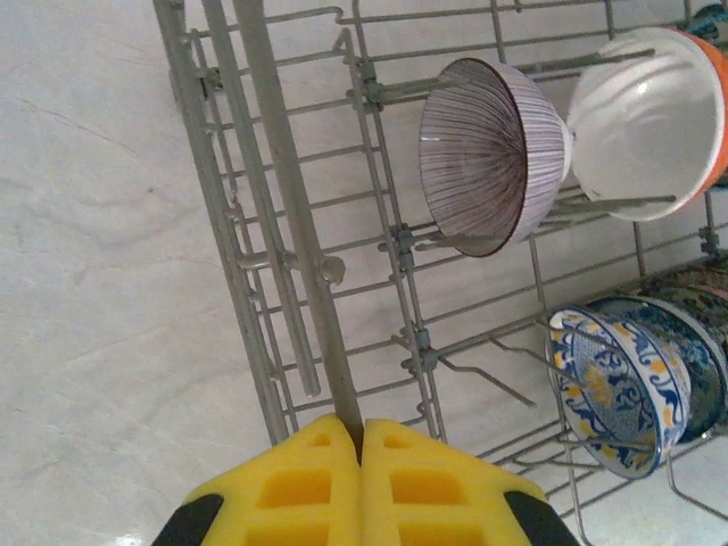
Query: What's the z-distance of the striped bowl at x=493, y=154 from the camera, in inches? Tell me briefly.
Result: Around 9.9 inches.
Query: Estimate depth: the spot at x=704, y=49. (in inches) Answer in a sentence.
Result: The camera is 9.4 inches from the spot at x=704, y=49.
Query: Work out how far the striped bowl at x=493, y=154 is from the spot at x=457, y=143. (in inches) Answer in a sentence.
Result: That's roughly 0.9 inches.
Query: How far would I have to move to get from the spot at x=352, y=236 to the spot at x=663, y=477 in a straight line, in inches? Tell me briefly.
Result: About 16.1 inches, straight-line.
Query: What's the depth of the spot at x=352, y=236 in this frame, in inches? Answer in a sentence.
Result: I'd estimate 13.2 inches.
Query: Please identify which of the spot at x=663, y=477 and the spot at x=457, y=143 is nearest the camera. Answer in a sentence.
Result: The spot at x=457, y=143 is the nearer one.
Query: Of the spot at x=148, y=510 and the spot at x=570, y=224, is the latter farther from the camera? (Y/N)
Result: Y
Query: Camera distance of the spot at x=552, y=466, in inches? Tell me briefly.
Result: 15.6 inches.
